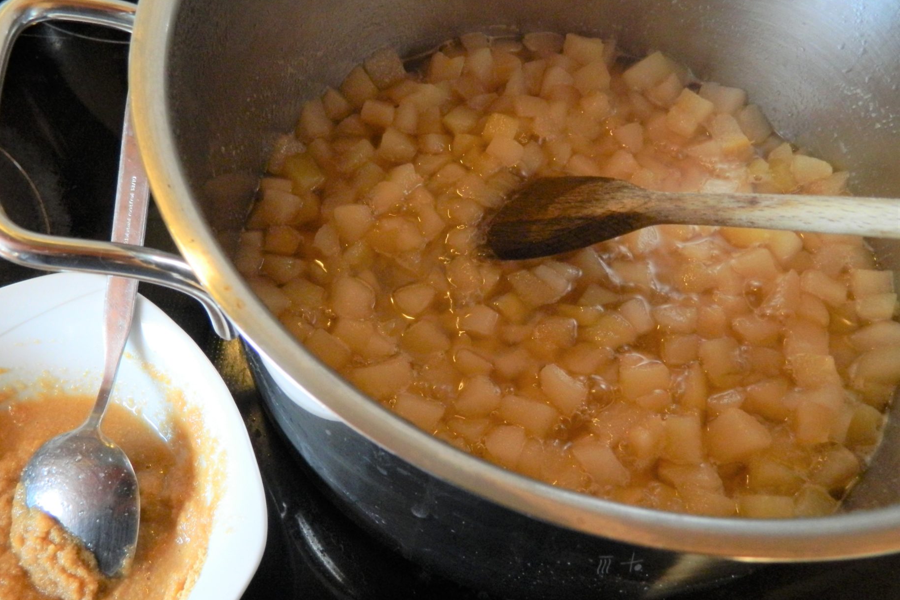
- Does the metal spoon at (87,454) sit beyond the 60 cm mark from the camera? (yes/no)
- No.
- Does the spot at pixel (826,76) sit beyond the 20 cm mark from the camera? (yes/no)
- Yes.
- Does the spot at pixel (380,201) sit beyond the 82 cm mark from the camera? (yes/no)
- No.
